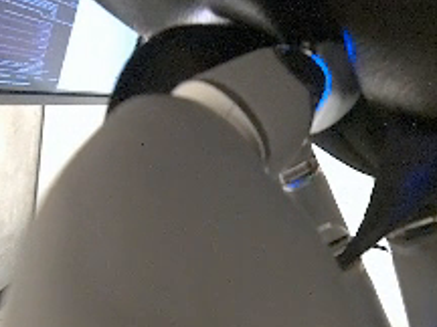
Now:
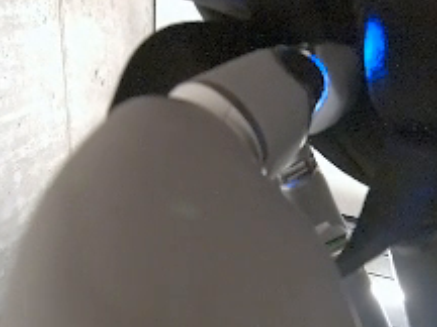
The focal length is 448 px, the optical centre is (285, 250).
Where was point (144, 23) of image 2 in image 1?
[30, 130]
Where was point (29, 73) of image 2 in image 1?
out of view
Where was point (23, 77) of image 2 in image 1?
out of view
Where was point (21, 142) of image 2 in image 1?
out of view
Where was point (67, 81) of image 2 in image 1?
out of view
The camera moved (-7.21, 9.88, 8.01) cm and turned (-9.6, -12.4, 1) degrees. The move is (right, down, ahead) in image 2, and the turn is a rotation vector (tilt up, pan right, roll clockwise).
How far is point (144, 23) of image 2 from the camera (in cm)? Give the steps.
Same point in image 1: (30, 130)
Lens distortion: small, but non-square pixels can throw off triangulation
Estimated depth: about 209.3 cm
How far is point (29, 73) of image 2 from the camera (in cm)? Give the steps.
Same point in image 1: out of view, so can't triangulate
Estimated depth: about 139.7 cm
